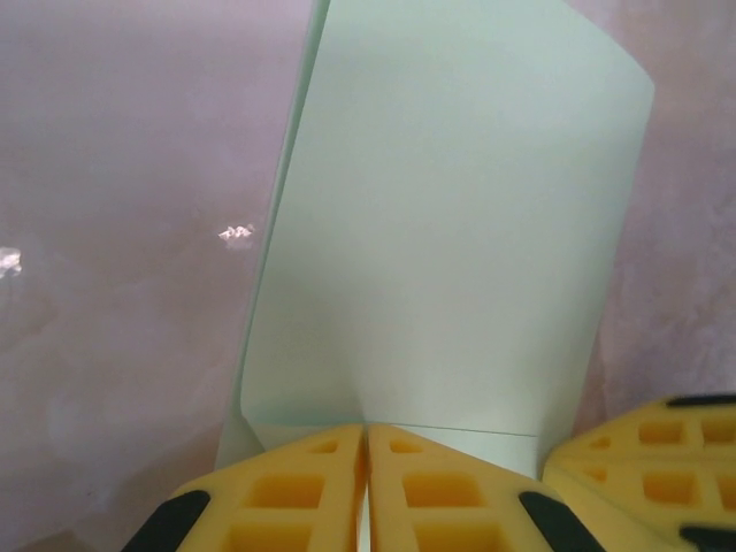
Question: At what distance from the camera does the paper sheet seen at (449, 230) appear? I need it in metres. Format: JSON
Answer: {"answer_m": 0.097}

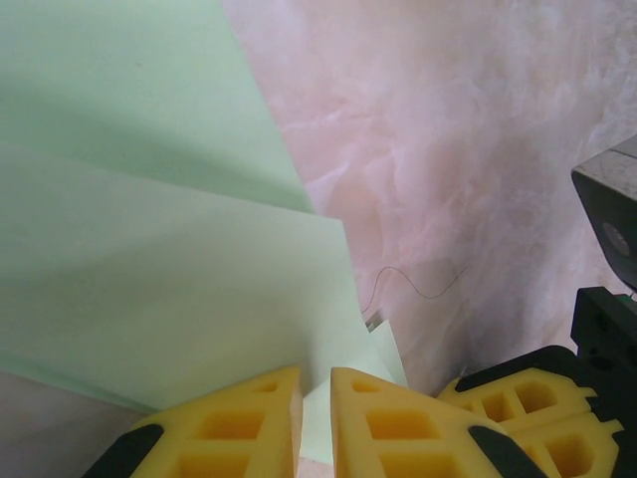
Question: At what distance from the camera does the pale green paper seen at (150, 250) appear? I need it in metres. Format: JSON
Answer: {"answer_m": 0.069}

